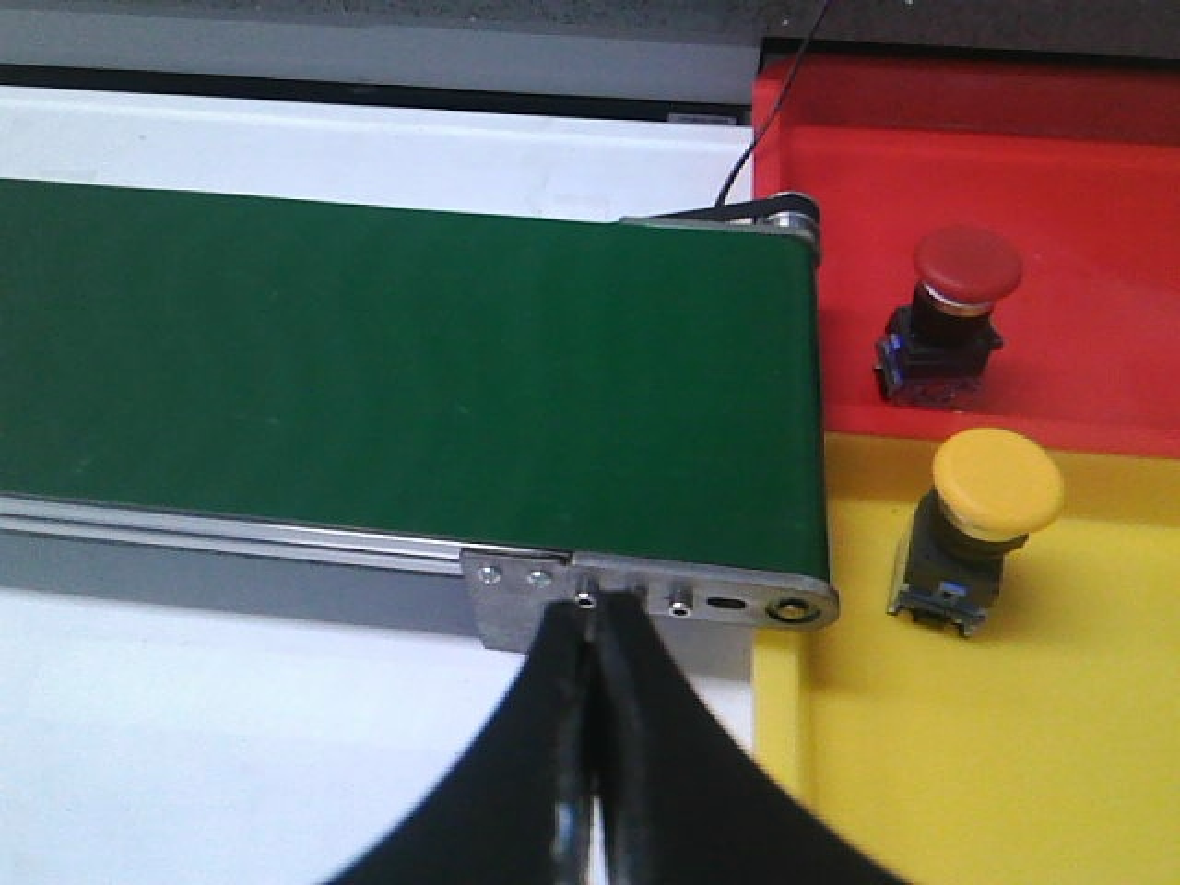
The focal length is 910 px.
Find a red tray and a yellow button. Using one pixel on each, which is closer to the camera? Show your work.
Red tray: pixel (1046, 155), depth: about 48.8 cm
Yellow button: pixel (1002, 489), depth: about 27.5 cm
Comparison: 27.5 < 48.8
Answer: yellow button
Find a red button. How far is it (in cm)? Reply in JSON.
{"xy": [968, 266], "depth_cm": 33.2}
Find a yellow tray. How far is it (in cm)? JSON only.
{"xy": [1009, 755], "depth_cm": 30.2}
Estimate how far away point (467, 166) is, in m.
0.498
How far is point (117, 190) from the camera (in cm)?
37.9
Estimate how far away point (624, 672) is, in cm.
9.1
